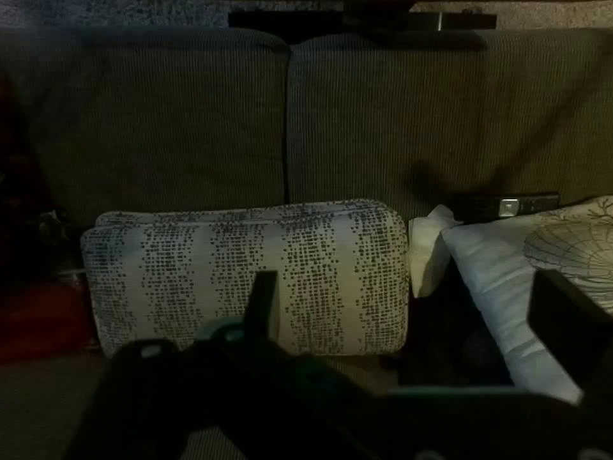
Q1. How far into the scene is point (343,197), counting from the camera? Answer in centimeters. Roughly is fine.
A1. 90 centimeters

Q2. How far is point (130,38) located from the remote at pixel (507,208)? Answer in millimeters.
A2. 764 millimeters

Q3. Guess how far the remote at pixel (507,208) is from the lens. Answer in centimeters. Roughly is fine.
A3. 88 centimeters

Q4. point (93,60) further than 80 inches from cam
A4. no

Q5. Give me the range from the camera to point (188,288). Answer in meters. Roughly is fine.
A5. 0.80 meters

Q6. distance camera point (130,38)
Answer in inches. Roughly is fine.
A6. 34 inches

